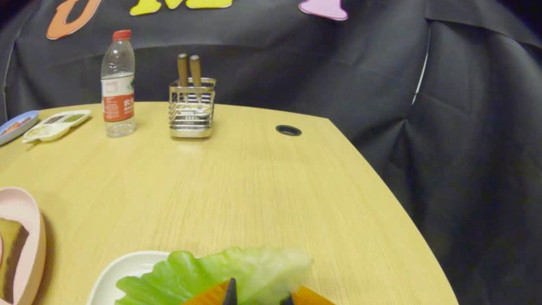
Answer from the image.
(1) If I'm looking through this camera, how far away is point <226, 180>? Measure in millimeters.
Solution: 303 millimeters
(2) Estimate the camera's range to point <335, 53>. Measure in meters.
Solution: 0.646 meters
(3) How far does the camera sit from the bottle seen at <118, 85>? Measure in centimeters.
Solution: 30.1 centimeters
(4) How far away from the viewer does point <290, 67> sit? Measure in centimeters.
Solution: 67.0 centimeters
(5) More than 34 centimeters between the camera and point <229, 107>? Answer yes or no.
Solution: yes
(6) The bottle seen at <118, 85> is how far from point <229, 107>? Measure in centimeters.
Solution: 35.2 centimeters
